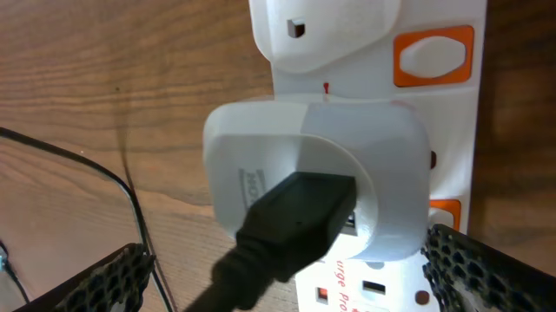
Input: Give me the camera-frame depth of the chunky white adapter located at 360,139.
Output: 66 millimeters
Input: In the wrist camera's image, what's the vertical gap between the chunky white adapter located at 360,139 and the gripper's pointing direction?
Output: up: 47 millimeters
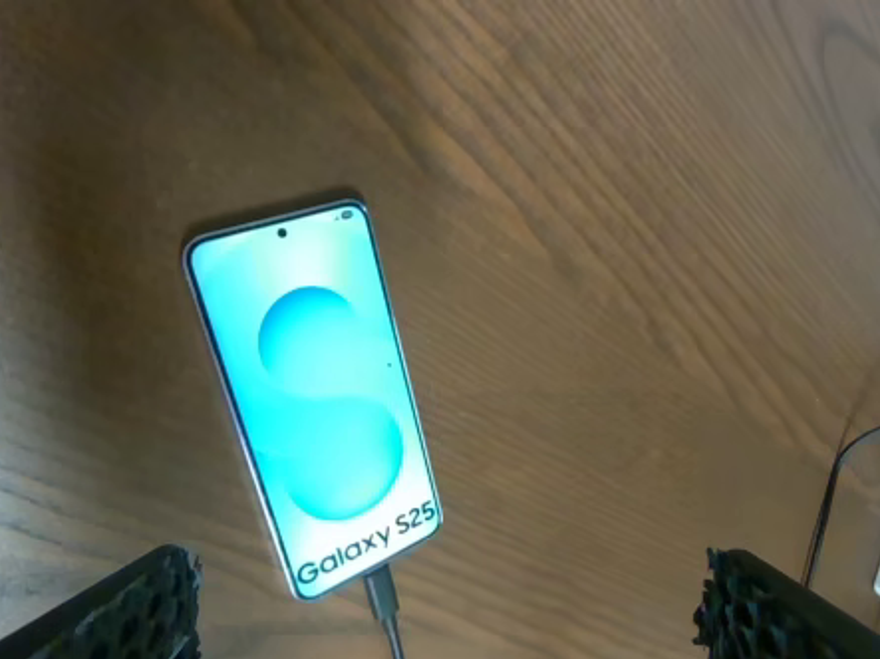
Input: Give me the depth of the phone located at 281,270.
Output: 227 millimeters
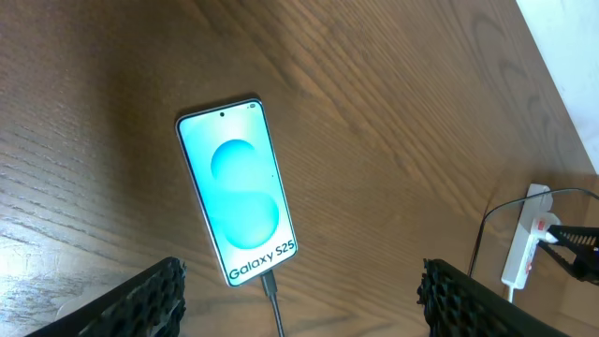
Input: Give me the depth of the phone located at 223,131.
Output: 229 millimeters
